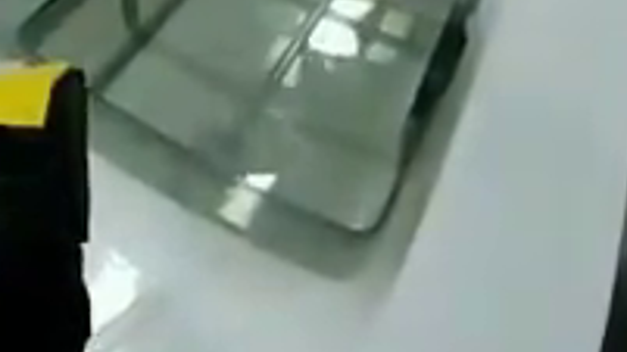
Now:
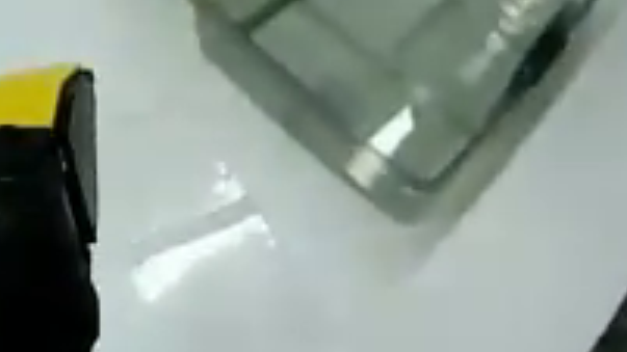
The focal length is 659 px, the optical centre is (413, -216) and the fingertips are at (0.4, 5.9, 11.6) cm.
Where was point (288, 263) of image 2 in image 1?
[222, 348]
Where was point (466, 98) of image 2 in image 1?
[365, 119]
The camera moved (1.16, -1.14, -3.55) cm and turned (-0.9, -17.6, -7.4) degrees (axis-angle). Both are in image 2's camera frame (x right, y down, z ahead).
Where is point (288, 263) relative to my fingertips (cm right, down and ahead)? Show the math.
In image 1: (222, 348)
Lens distortion: too large to triangulate
Depth ≈ 17.6 cm
Right of the camera ≈ -4.2 cm
Down from the camera ≈ 16.2 cm
From the fingertips = (right, down, depth) - fingertips = (-4.2, 16.2, 17.6) - (0.4, 5.9, 11.6) = (-4.6, 10.3, 6.0) cm
Between the fingers? no
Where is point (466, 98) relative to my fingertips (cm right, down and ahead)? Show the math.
In image 1: (365, 119)
Lens distortion: too large to triangulate
Depth ≈ 24.8 cm
Right of the camera ≈ 2.2 cm
Down from the camera ≈ 12.9 cm
From the fingertips = (right, down, depth) - fingertips = (2.2, 12.9, 24.8) - (0.4, 5.9, 11.6) = (1.8, 7.0, 13.2) cm
Between the fingers? no
